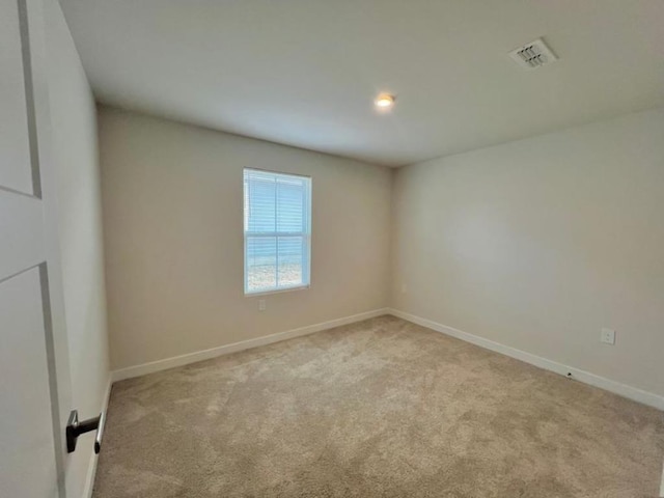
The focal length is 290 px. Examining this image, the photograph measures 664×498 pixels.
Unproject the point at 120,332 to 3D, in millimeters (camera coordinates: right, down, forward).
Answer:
(-1816, 718, 2469)

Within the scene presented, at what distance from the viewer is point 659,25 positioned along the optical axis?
133 centimetres

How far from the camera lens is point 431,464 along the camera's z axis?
164cm

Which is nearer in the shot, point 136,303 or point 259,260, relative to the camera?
point 136,303

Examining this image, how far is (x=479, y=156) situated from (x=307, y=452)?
11.0 ft

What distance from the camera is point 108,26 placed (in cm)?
142

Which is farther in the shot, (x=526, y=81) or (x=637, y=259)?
(x=637, y=259)

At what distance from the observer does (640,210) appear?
7.48ft

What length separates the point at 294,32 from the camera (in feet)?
4.76

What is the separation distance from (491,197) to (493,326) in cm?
144

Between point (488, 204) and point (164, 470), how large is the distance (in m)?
3.60

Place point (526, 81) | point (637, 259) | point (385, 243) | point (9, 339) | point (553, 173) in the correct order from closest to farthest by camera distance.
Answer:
point (9, 339)
point (526, 81)
point (637, 259)
point (553, 173)
point (385, 243)

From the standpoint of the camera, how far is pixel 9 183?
44cm

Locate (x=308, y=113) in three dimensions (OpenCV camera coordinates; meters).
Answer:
(-0.19, -1.13, 2.39)

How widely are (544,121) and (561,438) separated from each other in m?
2.44

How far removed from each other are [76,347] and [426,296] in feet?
11.8

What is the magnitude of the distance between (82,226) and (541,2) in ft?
8.22

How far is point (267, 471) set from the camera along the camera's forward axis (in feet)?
5.17

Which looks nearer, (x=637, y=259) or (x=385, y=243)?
(x=637, y=259)

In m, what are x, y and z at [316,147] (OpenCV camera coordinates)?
(-0.18, -1.20, 3.39)

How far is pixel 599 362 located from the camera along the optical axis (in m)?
2.50

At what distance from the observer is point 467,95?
81.0 inches

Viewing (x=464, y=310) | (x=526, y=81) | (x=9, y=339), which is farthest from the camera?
(x=464, y=310)
